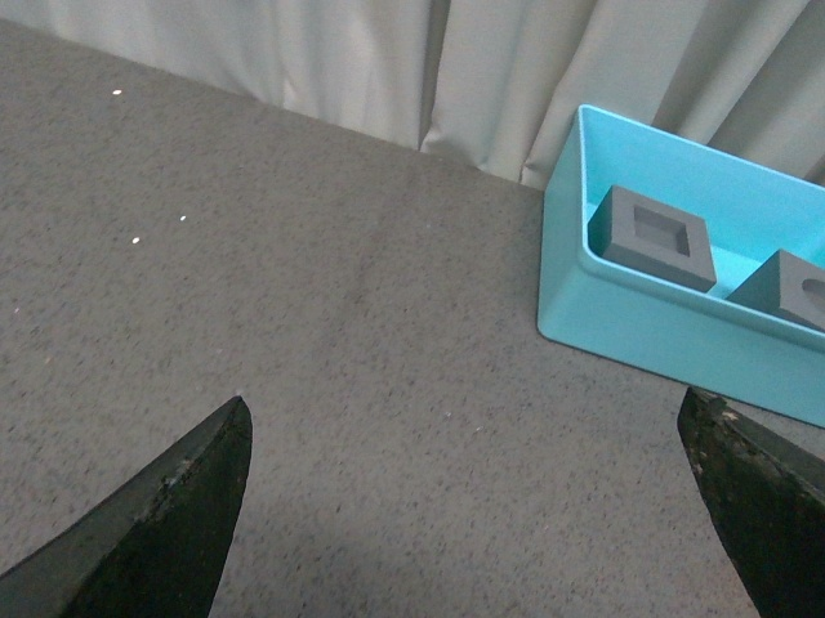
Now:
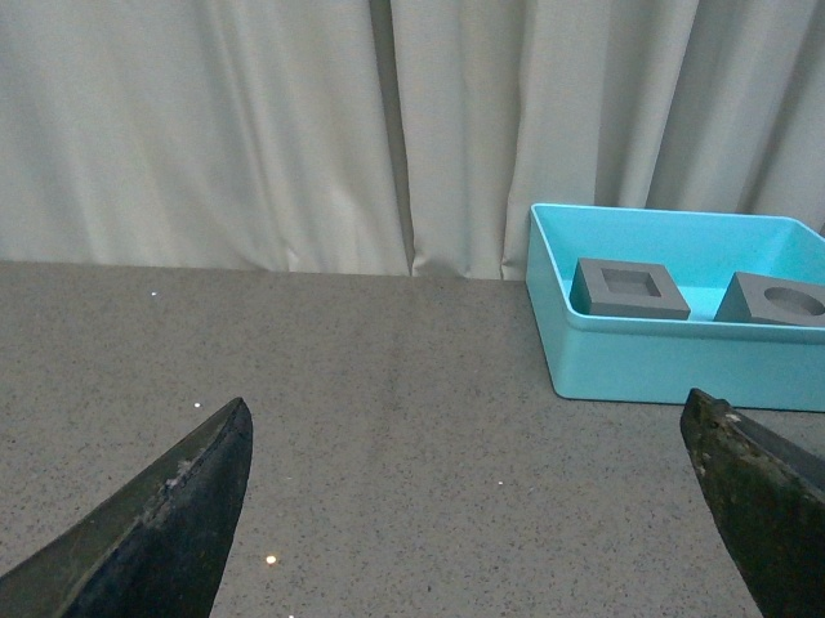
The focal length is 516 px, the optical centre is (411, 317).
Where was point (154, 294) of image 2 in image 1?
[116, 92]
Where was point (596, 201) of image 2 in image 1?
[655, 120]
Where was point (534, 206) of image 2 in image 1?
[582, 107]
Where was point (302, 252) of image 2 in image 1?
[301, 89]
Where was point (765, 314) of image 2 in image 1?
[794, 308]
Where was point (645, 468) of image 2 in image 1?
[604, 435]
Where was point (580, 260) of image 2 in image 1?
[614, 188]
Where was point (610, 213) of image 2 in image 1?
[666, 140]
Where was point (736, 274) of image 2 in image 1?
[779, 252]
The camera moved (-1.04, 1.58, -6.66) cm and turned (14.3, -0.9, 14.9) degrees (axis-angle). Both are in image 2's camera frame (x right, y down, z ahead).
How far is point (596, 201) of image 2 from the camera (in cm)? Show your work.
In image 1: (655, 120)
Lens distortion: small
With the camera's turn undone = (655, 120) rotated by (-14.3, 0.9, -14.9) degrees = (608, 203)
Parallax in x = 608 - 596 = 12 px
Pixels from centre = 608 - 411 = 197 px
Depth = (focal length * move right - pixels from centre * move ahead) / parallax = (516 * (-1.04) - 197 * (-6.66)) / 12 = (-536.64 - (-1312.02)) / 12 = 775.38 / 12 = 64.6 cm
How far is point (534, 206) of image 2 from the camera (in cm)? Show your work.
In image 1: (582, 107)
Lens distortion: small
With the camera's turn undone = (582, 107) rotated by (-14.3, 0.9, -14.9) degrees = (538, 210)
Parallax in x = 538 - 534 = 4 px, too small to triangulate
Depth by eye ≈ 61.1 cm
